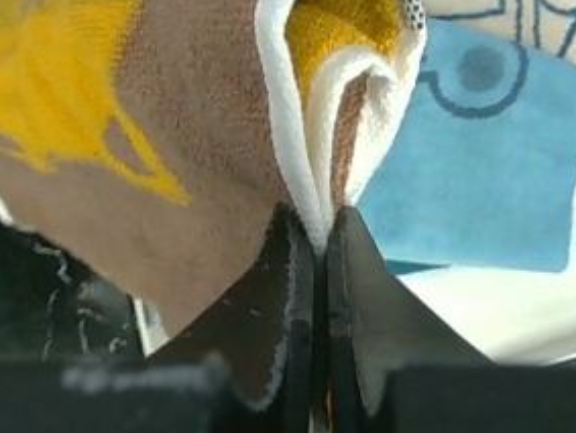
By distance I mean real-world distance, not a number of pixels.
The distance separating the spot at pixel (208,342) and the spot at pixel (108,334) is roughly 37.7 centimeters.
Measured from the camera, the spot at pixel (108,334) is 44.9 centimeters away.
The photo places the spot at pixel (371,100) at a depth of 14.0 centimeters.
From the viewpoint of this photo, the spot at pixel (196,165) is 16.1 centimeters away.
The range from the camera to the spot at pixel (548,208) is 44.3 centimeters.
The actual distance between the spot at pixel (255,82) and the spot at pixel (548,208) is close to 34.5 centimeters.
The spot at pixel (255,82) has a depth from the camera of 13.3 centimeters.
